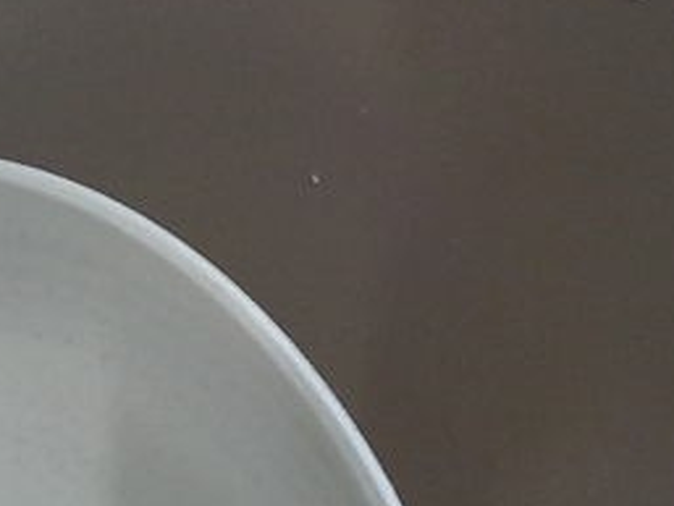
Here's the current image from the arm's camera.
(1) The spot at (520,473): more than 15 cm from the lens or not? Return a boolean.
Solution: true
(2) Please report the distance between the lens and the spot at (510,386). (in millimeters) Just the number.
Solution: 265
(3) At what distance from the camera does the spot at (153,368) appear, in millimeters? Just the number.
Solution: 177
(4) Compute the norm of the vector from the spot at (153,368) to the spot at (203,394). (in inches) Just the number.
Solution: 0.3
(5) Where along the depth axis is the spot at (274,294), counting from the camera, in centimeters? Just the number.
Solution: 29.2
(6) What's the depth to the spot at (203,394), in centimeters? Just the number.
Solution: 17.5
